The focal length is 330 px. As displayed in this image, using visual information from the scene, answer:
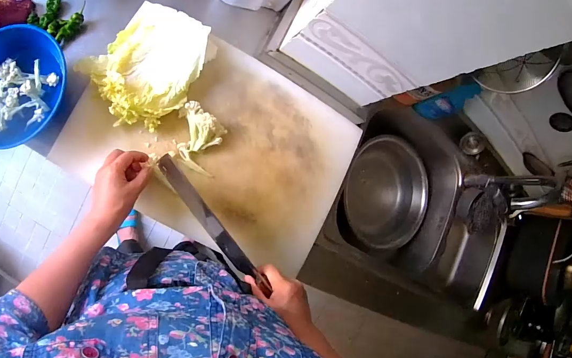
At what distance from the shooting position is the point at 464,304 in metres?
0.92

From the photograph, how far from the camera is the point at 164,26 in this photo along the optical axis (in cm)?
49.9

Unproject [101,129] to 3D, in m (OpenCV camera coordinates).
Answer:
(-0.307, -0.083, 0.482)

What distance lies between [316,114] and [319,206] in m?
0.18

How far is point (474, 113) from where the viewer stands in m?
0.74

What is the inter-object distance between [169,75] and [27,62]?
258 mm

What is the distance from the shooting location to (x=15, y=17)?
385 millimetres

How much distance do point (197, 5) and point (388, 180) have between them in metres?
0.74

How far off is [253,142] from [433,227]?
616mm

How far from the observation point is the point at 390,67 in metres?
0.48

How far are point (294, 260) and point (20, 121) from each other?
55.9 centimetres

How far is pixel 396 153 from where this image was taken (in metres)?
1.03

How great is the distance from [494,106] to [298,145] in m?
0.54

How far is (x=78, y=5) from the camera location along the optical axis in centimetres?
47.8

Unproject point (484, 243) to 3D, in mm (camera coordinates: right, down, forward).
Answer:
(779, 246, 1078)

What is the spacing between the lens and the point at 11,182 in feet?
3.29

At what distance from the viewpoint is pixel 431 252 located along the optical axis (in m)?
0.83

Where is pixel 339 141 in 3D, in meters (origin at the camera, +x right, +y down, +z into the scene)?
(0.109, -0.074, 0.650)
